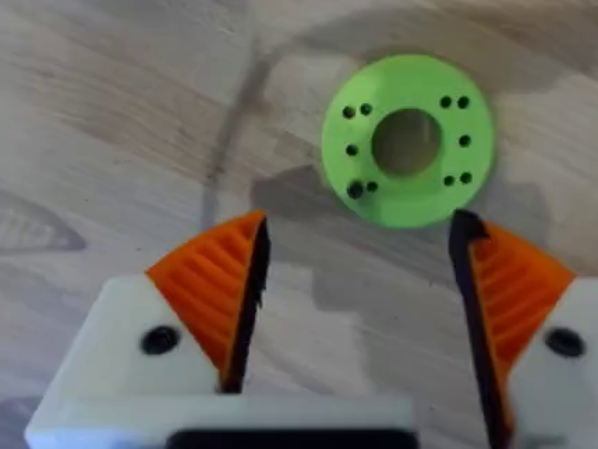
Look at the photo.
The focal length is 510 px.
Point (457, 445) appears at a camera distance of 320 mm.
In this image, the depth of point (119, 268) is roughly 310 mm.
A string stretched from point (457, 445) to point (194, 211) would measure 219 mm.
The distance between the camera and the green disc at (410, 141) comes out to 266 mm.
Between point (464, 410) and point (202, 0), the one closer to the camera is point (202, 0).
Point (194, 211) lies at roughly 294 mm from the camera.
The estimated depth of point (347, 88) from the camera is 248 mm.
